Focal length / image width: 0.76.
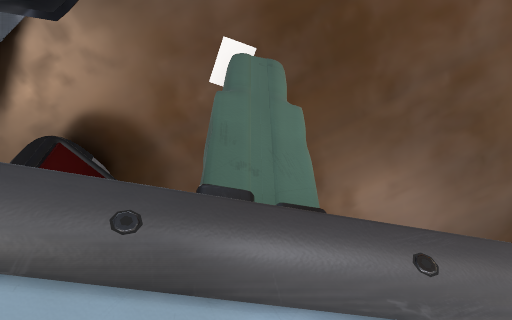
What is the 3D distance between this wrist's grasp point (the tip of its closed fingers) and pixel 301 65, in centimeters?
4.7

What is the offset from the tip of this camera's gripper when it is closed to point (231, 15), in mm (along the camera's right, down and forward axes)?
(-10, -34, 26)

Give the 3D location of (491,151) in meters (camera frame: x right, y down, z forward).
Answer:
(0.131, -0.005, 0.216)

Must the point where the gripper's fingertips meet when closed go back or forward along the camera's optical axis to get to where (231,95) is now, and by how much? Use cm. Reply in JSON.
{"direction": "back", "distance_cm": 3.3}

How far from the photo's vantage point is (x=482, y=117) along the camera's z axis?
0.207m

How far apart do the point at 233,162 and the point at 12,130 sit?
0.146 metres

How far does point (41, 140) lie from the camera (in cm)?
16.8

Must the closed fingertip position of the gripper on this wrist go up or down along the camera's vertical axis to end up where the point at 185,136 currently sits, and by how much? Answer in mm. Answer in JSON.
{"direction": "down", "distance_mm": 19}

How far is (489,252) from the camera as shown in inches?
2.89

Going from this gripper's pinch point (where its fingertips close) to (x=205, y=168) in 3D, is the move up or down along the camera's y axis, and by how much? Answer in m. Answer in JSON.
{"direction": "down", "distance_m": 0.033}

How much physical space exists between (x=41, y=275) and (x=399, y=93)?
0.606 feet

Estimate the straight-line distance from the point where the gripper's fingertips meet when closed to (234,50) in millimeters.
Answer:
38

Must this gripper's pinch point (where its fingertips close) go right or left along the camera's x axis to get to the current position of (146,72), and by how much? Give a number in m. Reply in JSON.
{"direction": "left", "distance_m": 0.050}

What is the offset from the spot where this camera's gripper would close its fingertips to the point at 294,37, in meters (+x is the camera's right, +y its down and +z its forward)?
(0.019, -0.026, 0.032)

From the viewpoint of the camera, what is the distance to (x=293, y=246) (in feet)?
0.208

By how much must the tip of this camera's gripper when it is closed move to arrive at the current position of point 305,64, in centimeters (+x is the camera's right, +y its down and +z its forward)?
(2.5, -1.5, 3.8)

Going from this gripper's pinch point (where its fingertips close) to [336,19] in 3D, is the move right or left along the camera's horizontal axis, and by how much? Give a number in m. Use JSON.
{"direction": "right", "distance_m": 0.039}

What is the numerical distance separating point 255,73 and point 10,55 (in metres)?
0.118

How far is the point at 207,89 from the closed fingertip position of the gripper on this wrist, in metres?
0.044

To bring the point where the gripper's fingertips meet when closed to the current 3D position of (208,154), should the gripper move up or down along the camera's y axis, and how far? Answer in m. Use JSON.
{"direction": "down", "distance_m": 0.030}
